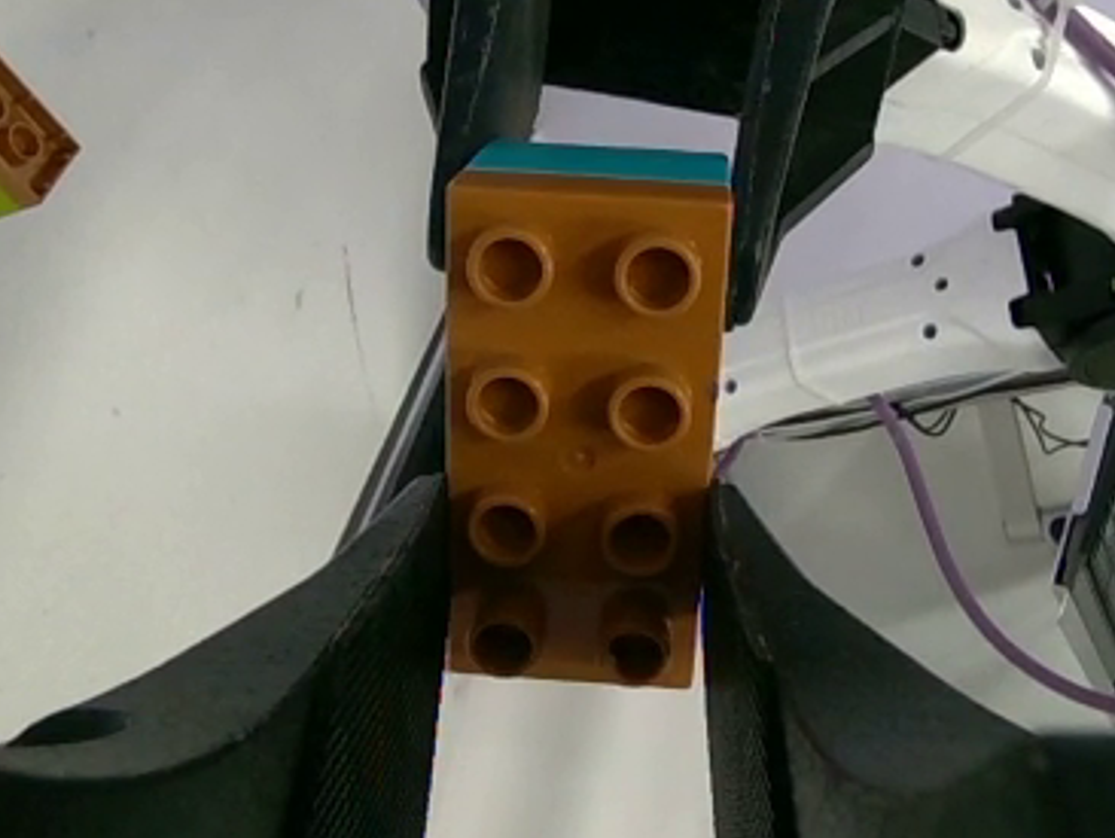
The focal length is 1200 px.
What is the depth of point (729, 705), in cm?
10.6
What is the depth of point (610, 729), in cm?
82.4
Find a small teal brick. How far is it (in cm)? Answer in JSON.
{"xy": [516, 153], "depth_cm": 13.8}
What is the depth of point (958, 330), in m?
0.519
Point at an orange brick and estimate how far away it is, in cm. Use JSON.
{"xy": [589, 281], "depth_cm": 12.6}
